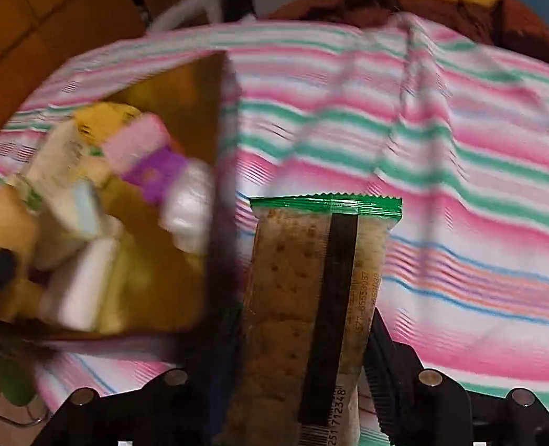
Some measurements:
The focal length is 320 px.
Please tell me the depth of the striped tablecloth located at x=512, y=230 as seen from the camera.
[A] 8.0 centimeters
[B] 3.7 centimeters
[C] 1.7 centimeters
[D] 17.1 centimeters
[D]
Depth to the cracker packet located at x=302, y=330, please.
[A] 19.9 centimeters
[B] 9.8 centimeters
[B]
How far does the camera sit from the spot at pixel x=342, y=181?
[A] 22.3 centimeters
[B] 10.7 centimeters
[A]
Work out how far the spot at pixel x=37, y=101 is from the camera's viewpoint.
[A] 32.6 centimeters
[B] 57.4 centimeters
[B]
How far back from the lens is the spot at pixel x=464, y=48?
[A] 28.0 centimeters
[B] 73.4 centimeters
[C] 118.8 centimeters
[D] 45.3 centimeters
[A]
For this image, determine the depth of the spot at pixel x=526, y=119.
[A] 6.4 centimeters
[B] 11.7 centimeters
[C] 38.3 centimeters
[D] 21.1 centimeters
[D]
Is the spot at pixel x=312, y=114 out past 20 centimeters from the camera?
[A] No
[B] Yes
[B]
